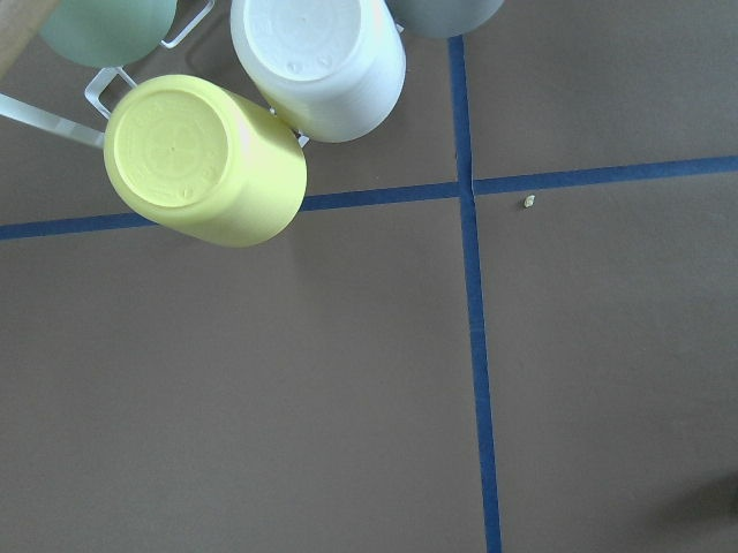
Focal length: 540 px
1. Which is closest to the camera between point x=301, y=153 and point x=92, y=245?
Point x=301, y=153.
